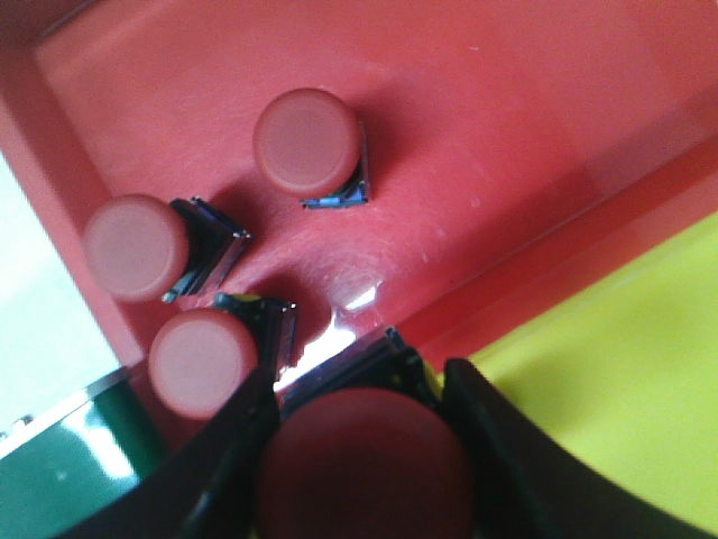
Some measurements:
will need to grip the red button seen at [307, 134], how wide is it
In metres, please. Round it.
Approximately 0.04m.
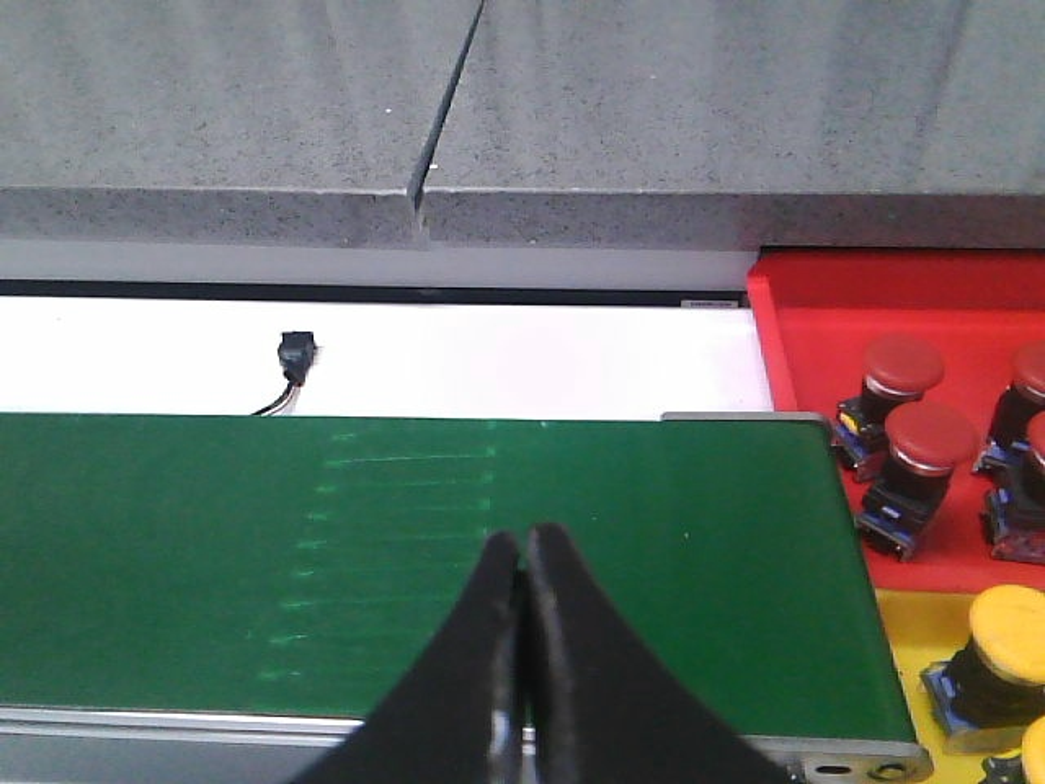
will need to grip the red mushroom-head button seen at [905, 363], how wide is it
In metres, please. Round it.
Approximately 0.04m.
